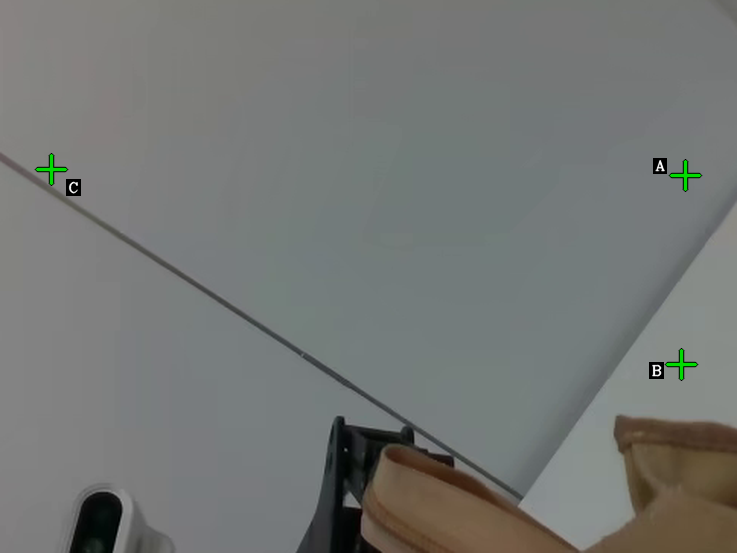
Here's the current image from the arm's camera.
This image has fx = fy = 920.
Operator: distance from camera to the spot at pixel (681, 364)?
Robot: 63.5 centimetres
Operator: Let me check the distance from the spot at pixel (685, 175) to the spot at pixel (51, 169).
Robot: 46.2 centimetres
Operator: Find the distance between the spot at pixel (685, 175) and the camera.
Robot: 70.6 centimetres
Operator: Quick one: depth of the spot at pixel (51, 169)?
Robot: 63.5 centimetres
